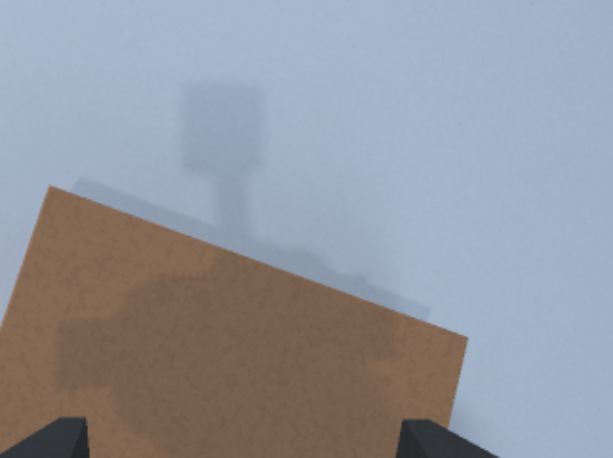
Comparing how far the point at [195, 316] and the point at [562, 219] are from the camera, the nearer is the point at [195, 316].
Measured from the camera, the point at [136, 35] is 260 millimetres away.
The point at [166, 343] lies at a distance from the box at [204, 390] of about 23 millimetres.
